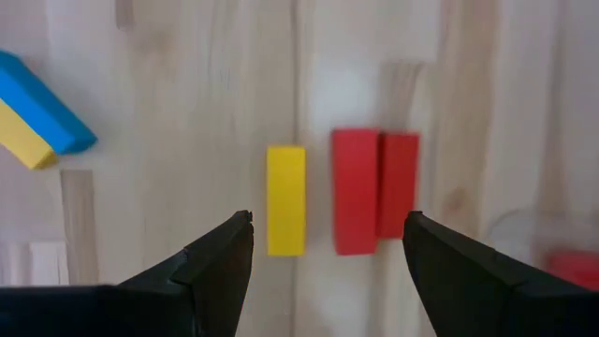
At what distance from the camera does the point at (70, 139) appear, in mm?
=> 185
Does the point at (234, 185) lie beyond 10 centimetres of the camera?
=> yep
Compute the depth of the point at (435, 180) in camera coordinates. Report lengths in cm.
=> 22.6
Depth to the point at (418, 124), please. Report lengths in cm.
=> 22.0
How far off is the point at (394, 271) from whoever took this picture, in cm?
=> 23.3
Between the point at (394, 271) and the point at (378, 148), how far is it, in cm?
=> 9.7
